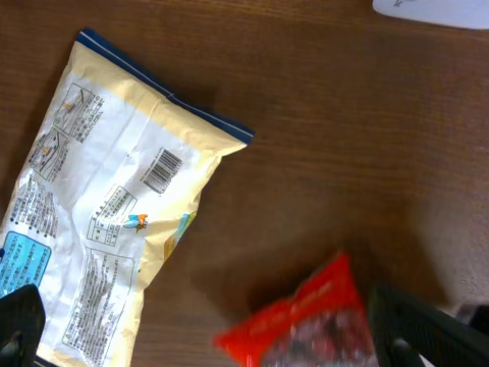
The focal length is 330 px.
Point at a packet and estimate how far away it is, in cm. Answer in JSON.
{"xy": [128, 151], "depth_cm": 20.6}
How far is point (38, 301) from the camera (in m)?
0.093
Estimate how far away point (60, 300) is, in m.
0.228
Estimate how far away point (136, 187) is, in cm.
20.8
